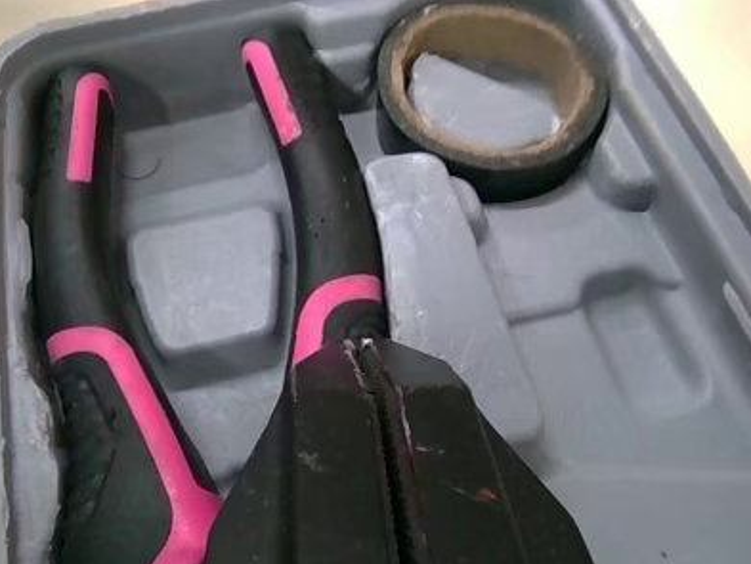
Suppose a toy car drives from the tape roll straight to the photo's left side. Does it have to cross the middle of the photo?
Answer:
yes
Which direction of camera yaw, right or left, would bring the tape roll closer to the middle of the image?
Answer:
right
